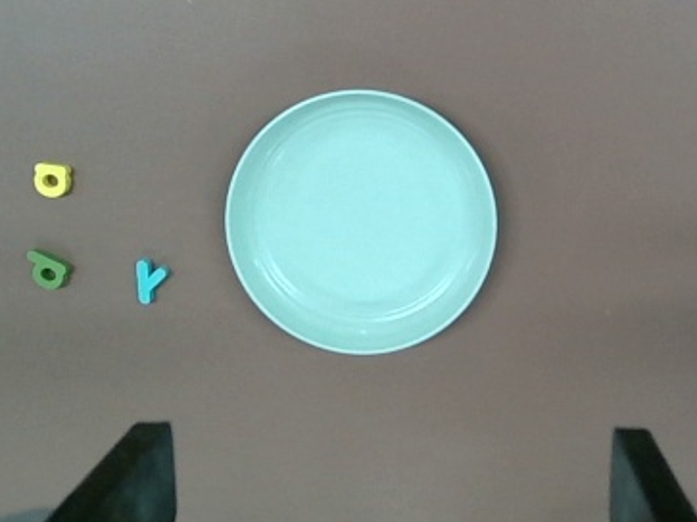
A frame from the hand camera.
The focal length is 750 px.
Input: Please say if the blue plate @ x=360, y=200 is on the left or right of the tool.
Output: Left
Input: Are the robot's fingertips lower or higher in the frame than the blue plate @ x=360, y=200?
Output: Lower
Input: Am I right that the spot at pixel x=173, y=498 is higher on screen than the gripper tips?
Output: No
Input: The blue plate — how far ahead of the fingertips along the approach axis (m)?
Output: 0.401 m
